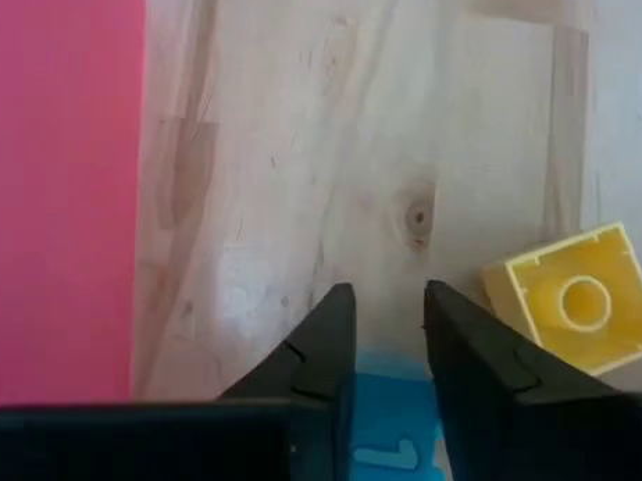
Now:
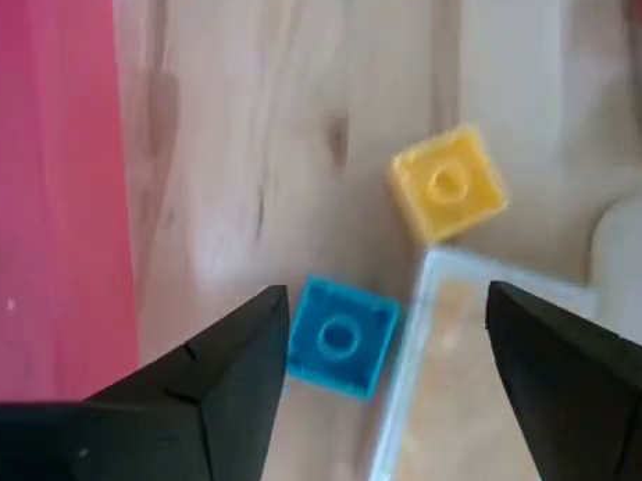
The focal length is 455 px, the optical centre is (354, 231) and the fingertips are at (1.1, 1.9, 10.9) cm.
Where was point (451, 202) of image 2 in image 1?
[585, 330]
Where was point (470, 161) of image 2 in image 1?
[617, 276]
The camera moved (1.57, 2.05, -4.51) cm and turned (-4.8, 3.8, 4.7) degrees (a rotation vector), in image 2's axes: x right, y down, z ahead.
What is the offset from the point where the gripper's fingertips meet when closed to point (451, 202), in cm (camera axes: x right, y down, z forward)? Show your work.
Same point in image 1: (585, 330)
Lens distortion: small
With the camera's turn undone = (585, 330) rotated by (4.8, -3.8, -4.7) degrees = (551, 271)
Shift in x = 551 - 451 = 100 px
Pixels from centre = 551 - 354 = 197 px
Depth = (focal length × move right - pixels from centre × move ahead) / shift = (455 × 1.57 - 197 × (-4.51)) / 100 = (714.35 - (-888.47)) / 100 = 1602.82 / 100 = 16.0 cm
Right of the camera = (x - centre x) × depth / focal length = (451 - 354) × 16.0 / 455 = 3.4 cm
Down from the camera = (y - centre y) × depth / focal length = (202 - 231) × 16.0 / 455 = -1.0 cm
From the fingertips = (right, down, depth) - fingertips = (3.4, -1.0, 16.0) - (1.1, 1.9, 10.9) = (2.3, -2.9, 5.1) cm
Would closing now pinch that exact spot? no
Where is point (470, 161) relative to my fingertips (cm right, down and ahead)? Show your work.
Same point in image 1: (617, 276)
Lens distortion: small
With the camera's turn undone = (617, 276) rotated by (4.8, -3.8, -4.7) degrees = (579, 217)
Shift in x = 579 - 470 = 109 px
Pixels from centre = 579 - 354 = 225 px
Depth = (focal length × move right - pixels from centre × move ahead) / shift = (455 × 1.57 - 225 × (-4.51)) / 109 = (714.35 - (-1014.75)) / 109 = 1729.1 / 109 = 15.9 cm
Right of the camera = (x - centre x) × depth / focal length = (470 - 354) × 15.9 / 455 = 4.1 cm
Down from the camera = (y - centre y) × depth / focal length = (161 - 231) × 15.9 / 455 = -2.4 cm
From the fingertips = (right, down, depth) - fingertips = (4.1, -2.4, 15.9) - (1.1, 1.9, 10.9) = (3.0, -4.3, 5.0) cm
Would closing now pinch that exact spot? no
